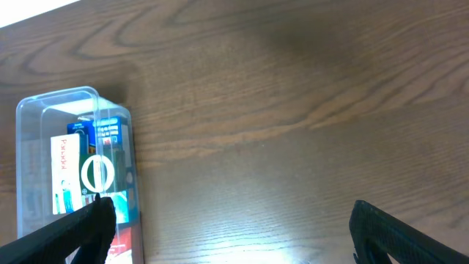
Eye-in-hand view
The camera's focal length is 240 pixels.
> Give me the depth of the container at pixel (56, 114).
Its depth is about 38.5 cm.
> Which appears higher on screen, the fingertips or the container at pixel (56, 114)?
In the image, the container at pixel (56, 114) appears higher than the fingertips.
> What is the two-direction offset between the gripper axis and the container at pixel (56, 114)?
It's 29.0 cm to the left and 6.3 cm down in the gripper's frame.
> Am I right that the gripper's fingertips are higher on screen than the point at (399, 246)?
Yes.
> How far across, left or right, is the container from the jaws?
29.0 cm to the left, roughly.
